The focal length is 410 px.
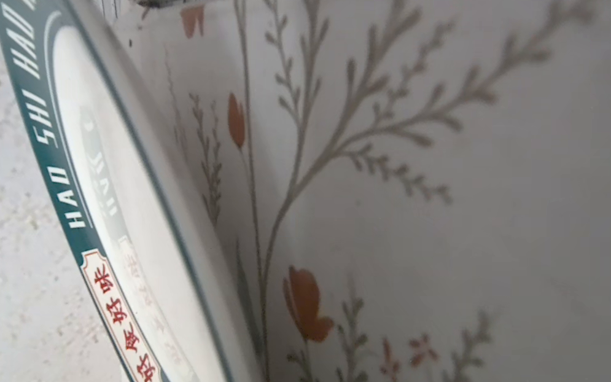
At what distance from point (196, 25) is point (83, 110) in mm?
67

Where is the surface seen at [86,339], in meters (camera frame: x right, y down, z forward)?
(-0.188, 0.120, 0.329)

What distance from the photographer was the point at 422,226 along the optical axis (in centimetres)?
5.9

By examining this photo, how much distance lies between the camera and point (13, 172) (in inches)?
10.68

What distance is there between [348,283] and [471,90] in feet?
0.120

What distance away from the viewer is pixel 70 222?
186 mm

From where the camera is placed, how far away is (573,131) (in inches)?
1.72

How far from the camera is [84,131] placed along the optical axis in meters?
0.153

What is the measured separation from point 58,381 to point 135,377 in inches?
7.83

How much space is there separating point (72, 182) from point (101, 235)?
2.5 centimetres

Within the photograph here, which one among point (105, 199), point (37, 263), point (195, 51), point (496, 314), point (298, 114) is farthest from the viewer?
point (37, 263)

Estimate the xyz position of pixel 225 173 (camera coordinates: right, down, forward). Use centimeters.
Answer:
(-2.1, -0.4, 10.6)

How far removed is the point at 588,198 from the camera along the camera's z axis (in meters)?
0.043

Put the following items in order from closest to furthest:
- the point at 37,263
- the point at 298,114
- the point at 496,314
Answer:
the point at 496,314, the point at 298,114, the point at 37,263

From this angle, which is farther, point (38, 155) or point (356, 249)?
point (38, 155)

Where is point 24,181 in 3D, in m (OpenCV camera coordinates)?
(-0.200, -0.006, 0.276)

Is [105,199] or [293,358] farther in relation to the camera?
[105,199]

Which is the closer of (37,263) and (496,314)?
(496,314)

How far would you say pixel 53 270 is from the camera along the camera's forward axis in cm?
30.0

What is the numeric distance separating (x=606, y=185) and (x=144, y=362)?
0.184 meters

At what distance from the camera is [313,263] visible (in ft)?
0.266

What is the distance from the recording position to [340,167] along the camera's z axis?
2.78 inches
